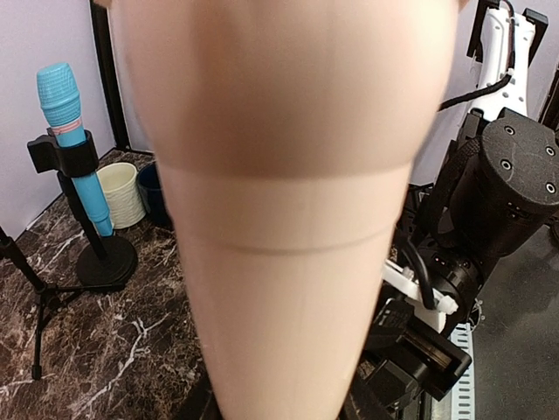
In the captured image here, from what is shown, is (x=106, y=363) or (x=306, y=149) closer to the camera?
(x=306, y=149)

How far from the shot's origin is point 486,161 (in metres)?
0.12

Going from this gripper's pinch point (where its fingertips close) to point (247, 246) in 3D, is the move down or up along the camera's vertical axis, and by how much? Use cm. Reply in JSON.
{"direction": "up", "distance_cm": 5.0}

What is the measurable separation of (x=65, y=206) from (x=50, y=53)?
13.26 inches

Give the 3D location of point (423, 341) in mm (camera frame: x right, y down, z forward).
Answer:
(81, 70, 137)

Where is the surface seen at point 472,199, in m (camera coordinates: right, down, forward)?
(0.105, -0.006, 0.132)

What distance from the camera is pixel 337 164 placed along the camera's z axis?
0.03 meters

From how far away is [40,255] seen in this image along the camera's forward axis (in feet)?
1.43

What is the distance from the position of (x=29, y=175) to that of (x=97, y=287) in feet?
1.09

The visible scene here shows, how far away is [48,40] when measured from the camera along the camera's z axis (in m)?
0.44

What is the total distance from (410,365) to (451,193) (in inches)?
4.94

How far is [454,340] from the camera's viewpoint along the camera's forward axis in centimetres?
35.2

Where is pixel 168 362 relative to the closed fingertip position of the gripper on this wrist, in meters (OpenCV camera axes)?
(-0.134, 0.137, 0.238)

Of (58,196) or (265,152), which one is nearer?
(265,152)

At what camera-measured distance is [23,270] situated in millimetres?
286

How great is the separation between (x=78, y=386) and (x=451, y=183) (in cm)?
46.5

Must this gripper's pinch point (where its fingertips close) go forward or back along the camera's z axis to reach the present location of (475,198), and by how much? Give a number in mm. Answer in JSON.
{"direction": "forward", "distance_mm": 37}

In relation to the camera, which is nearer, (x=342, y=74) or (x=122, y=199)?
(x=342, y=74)

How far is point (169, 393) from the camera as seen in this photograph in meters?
0.07

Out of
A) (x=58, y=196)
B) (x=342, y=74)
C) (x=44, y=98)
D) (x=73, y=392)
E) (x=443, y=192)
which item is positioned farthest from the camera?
(x=58, y=196)

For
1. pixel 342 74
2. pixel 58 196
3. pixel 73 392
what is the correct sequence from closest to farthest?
pixel 342 74, pixel 73 392, pixel 58 196

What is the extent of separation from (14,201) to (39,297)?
29.8 cm

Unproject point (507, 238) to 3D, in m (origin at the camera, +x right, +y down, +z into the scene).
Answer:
(0.122, 0.014, 0.122)

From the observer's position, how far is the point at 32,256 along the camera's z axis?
0.43 meters

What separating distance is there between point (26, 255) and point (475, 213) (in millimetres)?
653

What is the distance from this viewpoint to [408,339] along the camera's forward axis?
142 millimetres

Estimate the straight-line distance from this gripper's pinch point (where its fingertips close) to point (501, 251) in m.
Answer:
0.14
